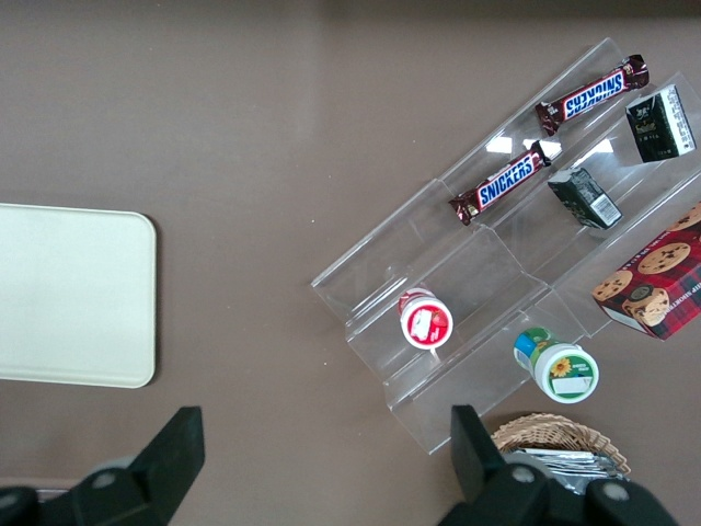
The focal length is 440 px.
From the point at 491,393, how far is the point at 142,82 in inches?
24.04

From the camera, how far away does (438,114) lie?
58.3 centimetres

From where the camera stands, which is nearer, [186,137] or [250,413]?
[186,137]

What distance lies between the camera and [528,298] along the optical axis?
0.486 metres

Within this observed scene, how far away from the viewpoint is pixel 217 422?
647 mm

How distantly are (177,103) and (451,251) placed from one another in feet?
1.392

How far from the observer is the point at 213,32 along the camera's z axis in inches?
22.81

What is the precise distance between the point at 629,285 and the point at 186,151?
56.2 centimetres

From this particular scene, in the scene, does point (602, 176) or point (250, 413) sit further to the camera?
point (250, 413)

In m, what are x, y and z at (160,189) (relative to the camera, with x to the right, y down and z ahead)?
(-0.274, -0.099, 0.608)

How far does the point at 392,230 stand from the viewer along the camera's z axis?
0.600 meters

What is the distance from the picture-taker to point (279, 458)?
651mm

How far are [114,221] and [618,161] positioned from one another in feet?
2.260

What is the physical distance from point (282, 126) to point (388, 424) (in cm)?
45.0

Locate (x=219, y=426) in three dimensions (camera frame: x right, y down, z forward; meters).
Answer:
(-0.204, 0.248, 0.648)

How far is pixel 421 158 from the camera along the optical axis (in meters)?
0.590

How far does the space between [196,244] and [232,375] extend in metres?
0.196

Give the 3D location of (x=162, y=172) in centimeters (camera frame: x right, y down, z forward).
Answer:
(-27.0, -12.1, 60.5)

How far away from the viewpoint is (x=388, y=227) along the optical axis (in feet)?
1.966

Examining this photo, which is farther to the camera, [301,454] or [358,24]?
[301,454]

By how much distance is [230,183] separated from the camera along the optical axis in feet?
1.975
